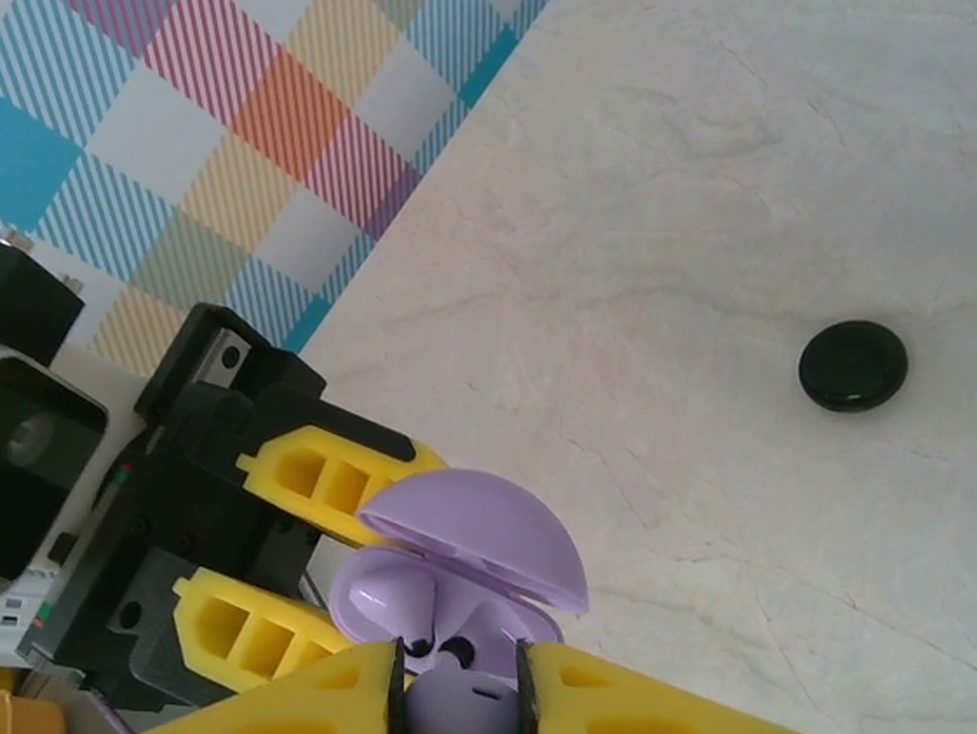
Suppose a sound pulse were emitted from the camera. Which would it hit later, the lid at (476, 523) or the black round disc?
the black round disc

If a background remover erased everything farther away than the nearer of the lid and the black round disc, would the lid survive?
yes

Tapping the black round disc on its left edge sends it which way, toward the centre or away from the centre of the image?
away from the centre

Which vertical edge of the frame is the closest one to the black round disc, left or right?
right

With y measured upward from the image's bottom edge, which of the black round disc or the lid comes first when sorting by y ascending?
the lid

